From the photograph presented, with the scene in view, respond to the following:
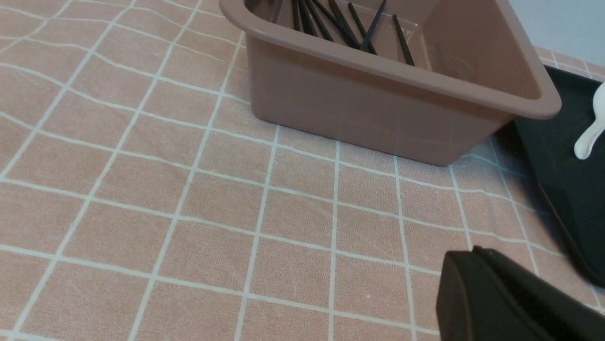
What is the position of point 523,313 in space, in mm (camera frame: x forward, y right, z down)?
(89, 45, 29)

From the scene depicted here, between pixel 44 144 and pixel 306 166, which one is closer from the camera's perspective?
pixel 44 144

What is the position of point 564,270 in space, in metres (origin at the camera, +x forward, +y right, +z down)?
(0.302, 0.182, 0.066)

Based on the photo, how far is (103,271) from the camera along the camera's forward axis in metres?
0.21

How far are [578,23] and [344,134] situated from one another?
41.6 cm

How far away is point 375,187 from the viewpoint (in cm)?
30.6

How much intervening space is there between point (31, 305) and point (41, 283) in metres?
0.01

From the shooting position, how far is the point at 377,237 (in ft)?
0.91

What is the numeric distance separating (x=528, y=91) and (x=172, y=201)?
0.816 feet

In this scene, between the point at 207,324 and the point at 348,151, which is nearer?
the point at 207,324

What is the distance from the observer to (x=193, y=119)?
30.4 centimetres

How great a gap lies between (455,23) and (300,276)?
0.33 m

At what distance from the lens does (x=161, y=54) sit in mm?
341

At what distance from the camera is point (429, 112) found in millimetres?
284

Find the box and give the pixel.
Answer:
(368,103)

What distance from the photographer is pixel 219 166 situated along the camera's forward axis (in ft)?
0.92

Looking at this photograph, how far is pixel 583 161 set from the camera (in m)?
0.40

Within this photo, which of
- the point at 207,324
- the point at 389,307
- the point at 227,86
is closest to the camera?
the point at 207,324
